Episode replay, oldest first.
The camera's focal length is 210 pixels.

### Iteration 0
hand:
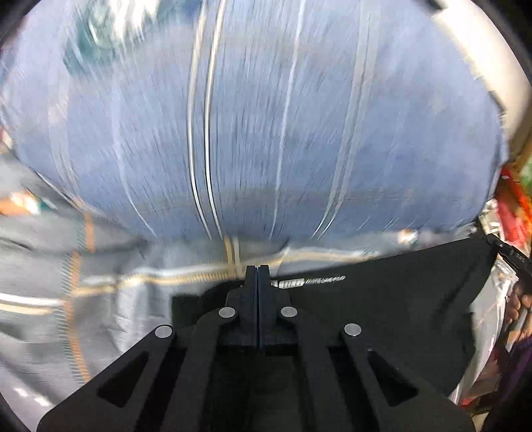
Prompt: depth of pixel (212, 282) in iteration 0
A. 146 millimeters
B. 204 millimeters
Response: B.


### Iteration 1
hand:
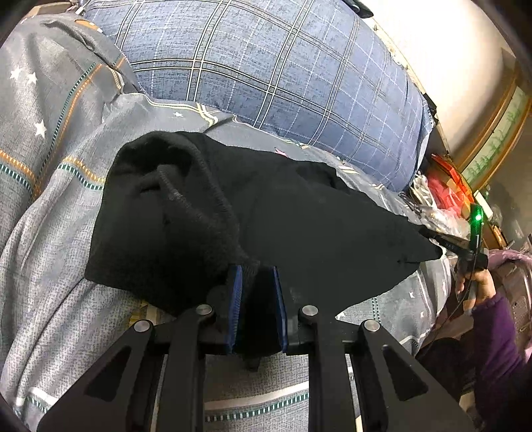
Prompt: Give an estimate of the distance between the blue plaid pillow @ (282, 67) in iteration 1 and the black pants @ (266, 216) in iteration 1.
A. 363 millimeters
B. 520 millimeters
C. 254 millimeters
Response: A.

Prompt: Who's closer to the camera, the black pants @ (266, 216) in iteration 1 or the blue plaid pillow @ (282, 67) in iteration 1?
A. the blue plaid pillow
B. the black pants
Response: B.


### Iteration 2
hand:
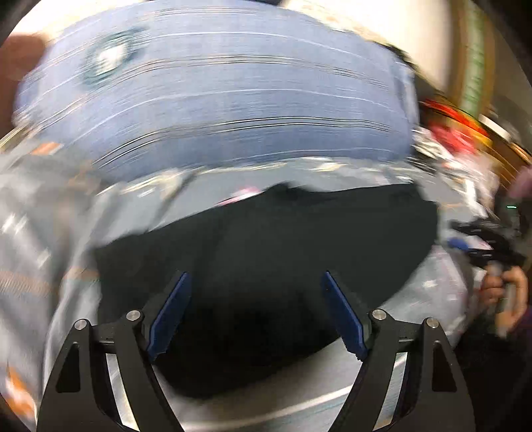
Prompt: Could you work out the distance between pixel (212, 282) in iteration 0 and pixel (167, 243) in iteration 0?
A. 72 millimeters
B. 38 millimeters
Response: A.

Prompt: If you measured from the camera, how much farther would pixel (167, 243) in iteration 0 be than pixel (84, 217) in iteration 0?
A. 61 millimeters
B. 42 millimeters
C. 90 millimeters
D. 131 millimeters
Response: A.

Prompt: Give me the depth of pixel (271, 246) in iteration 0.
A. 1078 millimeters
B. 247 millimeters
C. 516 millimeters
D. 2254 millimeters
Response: B.

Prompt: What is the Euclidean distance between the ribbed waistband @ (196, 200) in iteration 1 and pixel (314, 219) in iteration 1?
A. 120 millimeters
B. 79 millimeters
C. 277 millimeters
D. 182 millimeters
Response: A.

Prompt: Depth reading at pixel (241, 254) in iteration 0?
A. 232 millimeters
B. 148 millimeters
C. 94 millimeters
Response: A.

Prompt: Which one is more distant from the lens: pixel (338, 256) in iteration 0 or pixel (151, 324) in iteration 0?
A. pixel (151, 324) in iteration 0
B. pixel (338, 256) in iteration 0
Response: B.

